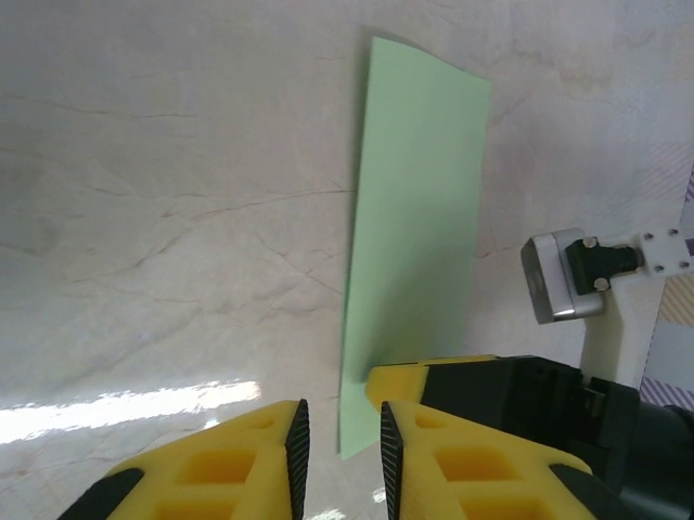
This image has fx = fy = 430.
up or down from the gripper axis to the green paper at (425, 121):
Up
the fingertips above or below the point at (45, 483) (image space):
Above
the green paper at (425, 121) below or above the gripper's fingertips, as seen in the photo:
Above
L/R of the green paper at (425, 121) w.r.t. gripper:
Right
